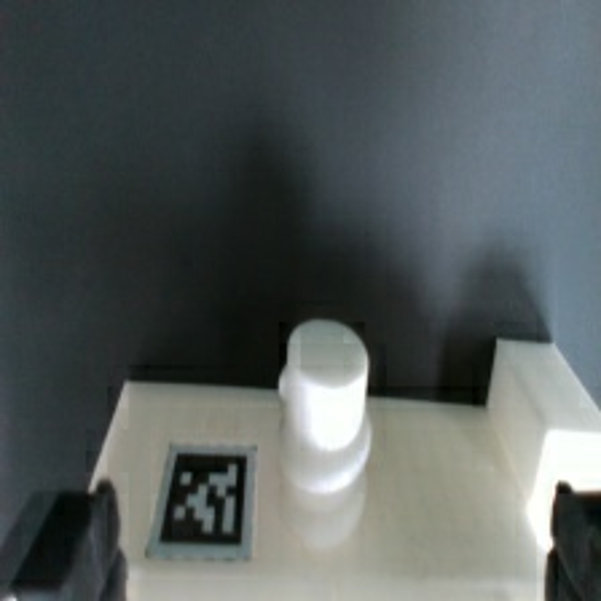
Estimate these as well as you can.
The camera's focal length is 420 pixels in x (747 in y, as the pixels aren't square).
- Please report the distance between the lens and the point at (465, 242).
- 13.3 cm
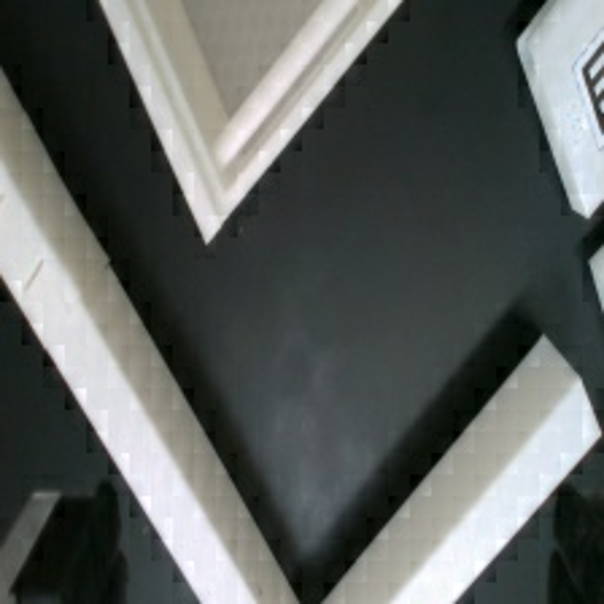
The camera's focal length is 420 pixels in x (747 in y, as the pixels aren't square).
- Please report the distance between the lens and the point at (494, 510).
- 19.6 cm
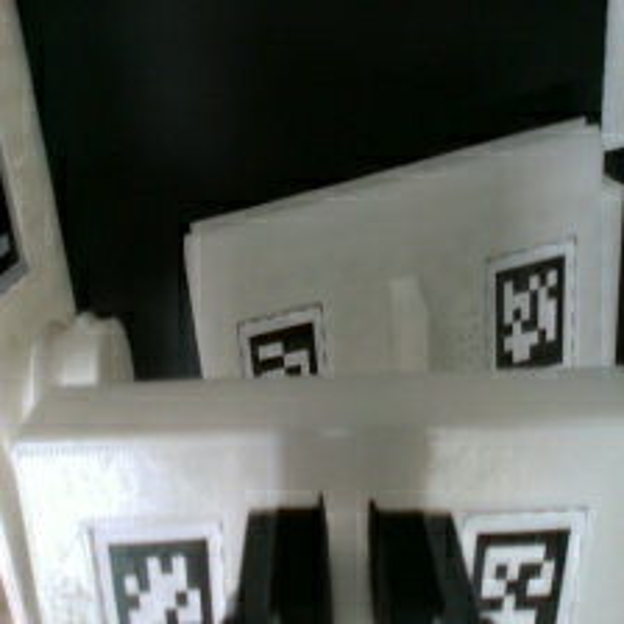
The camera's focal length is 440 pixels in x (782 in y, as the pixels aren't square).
- Please report the distance between the lens and the point at (357, 107).
- 13.2 cm
